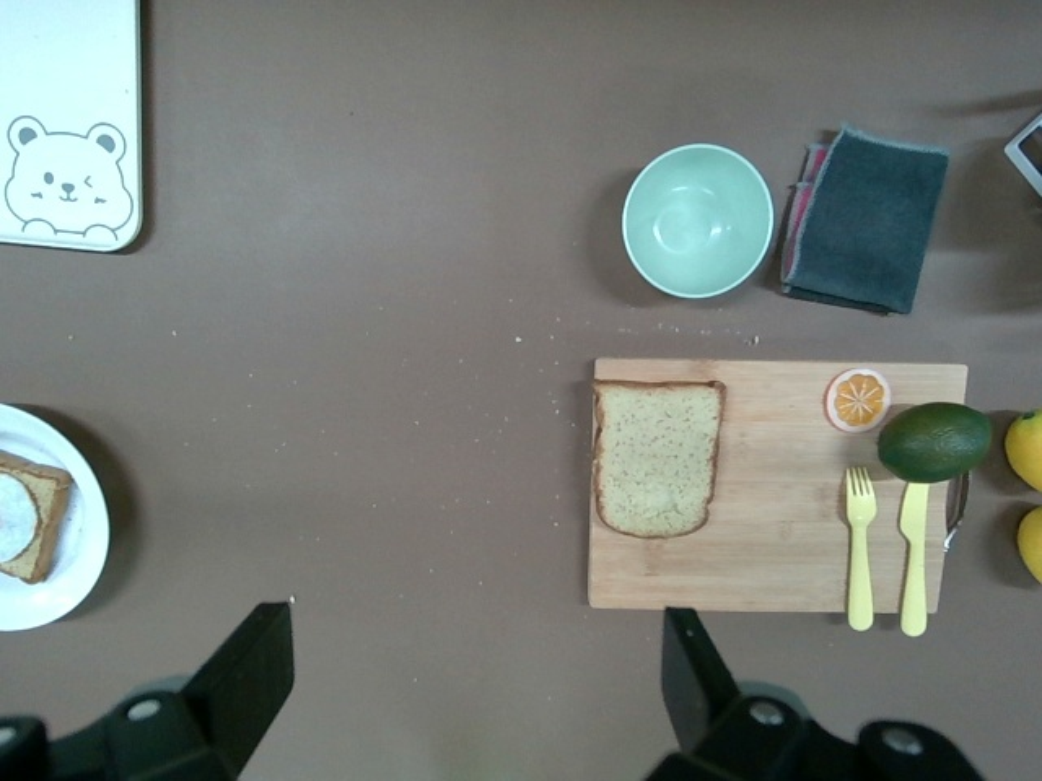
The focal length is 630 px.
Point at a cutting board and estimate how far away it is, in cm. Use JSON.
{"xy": [772, 549], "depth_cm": 58.3}
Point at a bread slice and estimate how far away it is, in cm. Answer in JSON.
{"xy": [656, 446], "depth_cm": 55.3}
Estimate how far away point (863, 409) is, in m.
0.555
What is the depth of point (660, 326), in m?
0.569
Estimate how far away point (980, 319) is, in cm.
55.6
